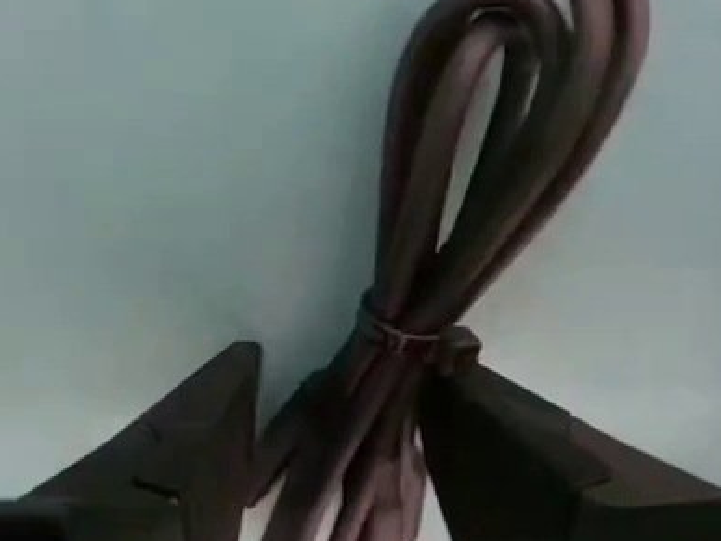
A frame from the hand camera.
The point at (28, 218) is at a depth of 4 in.
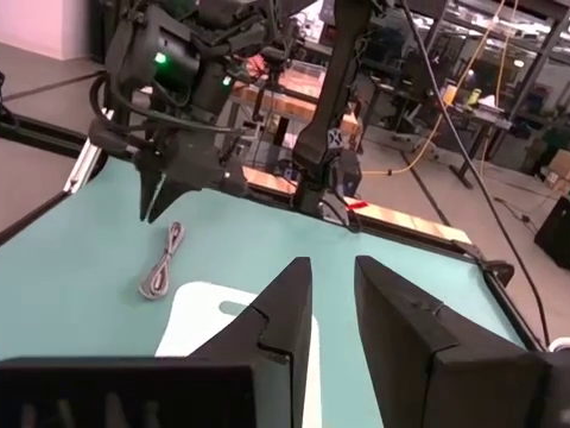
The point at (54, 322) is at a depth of 15 in.
